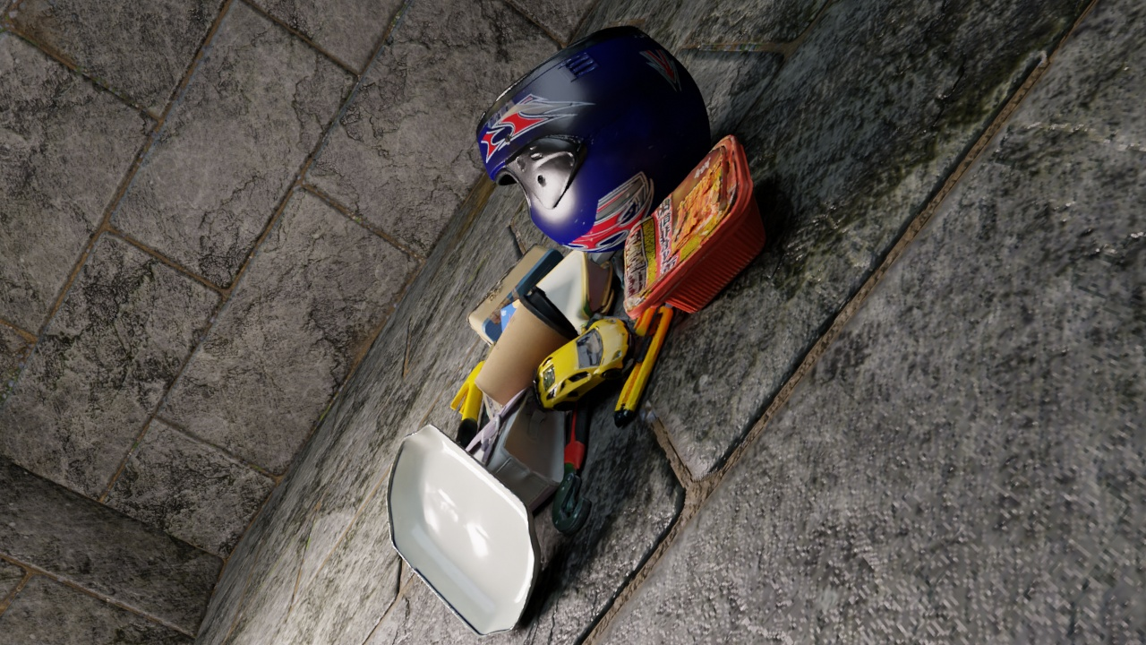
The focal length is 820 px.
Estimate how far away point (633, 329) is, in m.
0.95
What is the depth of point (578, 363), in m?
0.92
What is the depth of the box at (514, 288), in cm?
124.7
